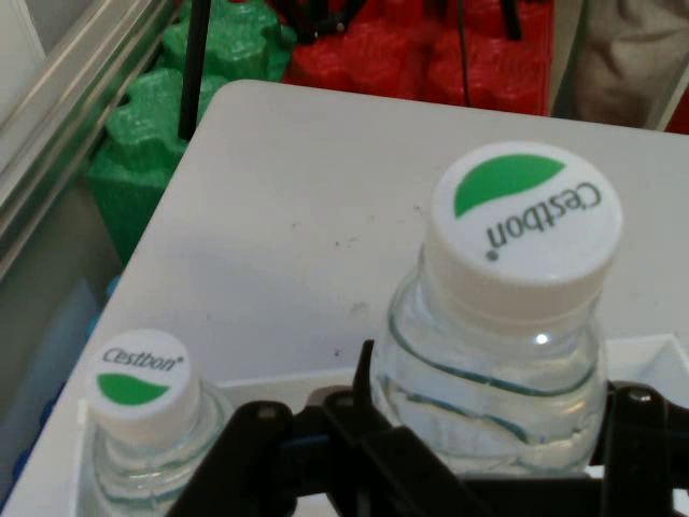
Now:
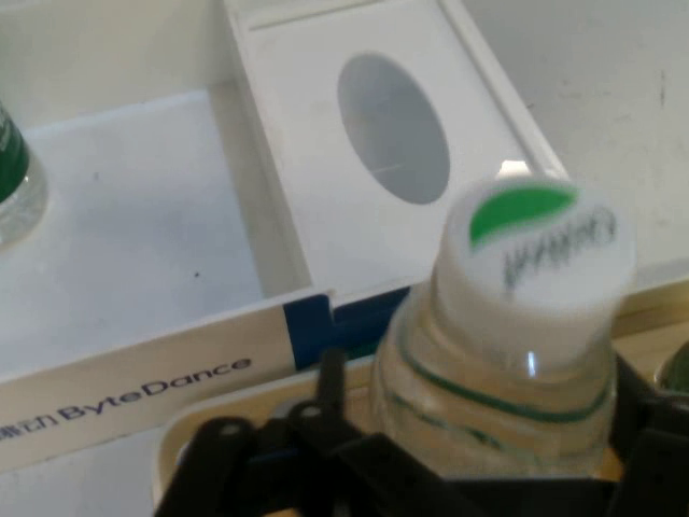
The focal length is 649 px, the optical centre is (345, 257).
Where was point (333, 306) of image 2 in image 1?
out of view
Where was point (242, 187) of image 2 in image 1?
out of view
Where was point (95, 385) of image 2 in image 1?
out of view
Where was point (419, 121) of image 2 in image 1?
out of view
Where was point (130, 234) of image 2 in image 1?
out of view
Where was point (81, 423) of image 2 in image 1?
out of view
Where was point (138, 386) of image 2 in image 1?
out of view
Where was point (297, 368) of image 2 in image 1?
out of view
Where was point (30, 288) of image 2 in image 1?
out of view
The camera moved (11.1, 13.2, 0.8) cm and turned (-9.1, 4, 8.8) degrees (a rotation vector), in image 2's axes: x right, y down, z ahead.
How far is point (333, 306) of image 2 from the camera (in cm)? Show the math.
In image 1: out of view, so can't triangulate
Depth by eye ≈ 23.6 cm
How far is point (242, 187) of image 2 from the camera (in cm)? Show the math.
In image 1: out of view, so can't triangulate
Depth by eye ≈ 35.1 cm
